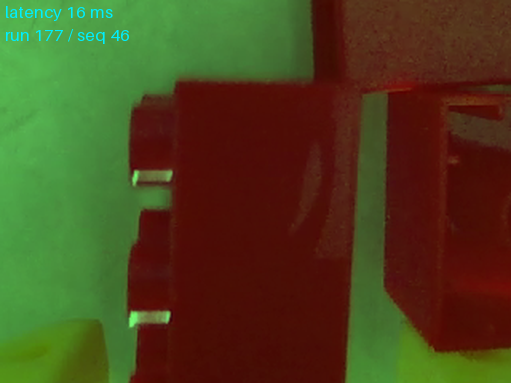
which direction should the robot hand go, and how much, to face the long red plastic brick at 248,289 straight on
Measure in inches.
It needs 0.0 inches left and 1.1 inches up.
